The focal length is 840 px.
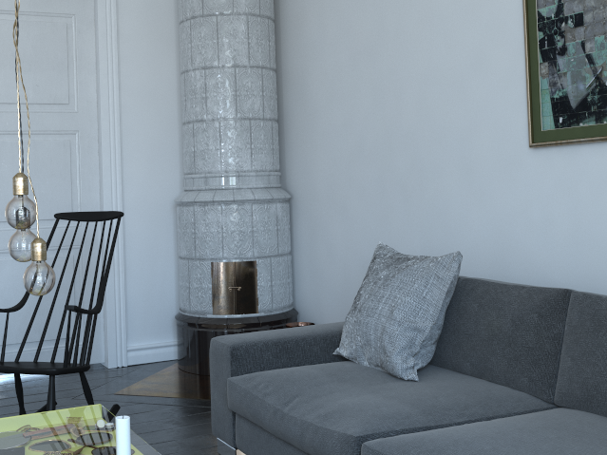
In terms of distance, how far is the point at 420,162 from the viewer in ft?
13.4

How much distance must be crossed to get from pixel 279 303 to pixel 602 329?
2.64 meters

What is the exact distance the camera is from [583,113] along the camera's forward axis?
3.17m

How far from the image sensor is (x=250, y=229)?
492 centimetres

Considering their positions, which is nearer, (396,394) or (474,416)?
(474,416)

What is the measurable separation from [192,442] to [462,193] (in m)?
1.62

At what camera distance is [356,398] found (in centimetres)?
284

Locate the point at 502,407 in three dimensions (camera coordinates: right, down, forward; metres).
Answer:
(0.63, 0.57, 2.77)

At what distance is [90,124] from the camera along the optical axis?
520cm

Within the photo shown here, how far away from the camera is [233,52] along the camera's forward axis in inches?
193

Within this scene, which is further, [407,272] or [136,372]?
[136,372]

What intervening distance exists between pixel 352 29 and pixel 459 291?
1.84 metres

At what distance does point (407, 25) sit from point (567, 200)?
4.29ft

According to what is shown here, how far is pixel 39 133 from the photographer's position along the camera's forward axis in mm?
5048

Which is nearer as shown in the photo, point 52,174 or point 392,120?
point 392,120

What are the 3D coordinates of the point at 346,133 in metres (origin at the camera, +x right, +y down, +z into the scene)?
(0.24, -0.52, 4.64)

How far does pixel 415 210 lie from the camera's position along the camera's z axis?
4.13 m

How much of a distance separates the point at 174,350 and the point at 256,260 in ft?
3.12

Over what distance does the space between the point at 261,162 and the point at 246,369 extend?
6.33 feet

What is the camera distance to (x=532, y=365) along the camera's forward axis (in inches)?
114

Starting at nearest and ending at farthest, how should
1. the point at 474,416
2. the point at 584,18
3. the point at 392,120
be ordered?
the point at 474,416 < the point at 584,18 < the point at 392,120

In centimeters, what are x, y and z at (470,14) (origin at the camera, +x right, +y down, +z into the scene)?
(74, -94, 368)

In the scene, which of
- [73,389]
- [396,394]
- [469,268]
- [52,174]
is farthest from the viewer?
[52,174]
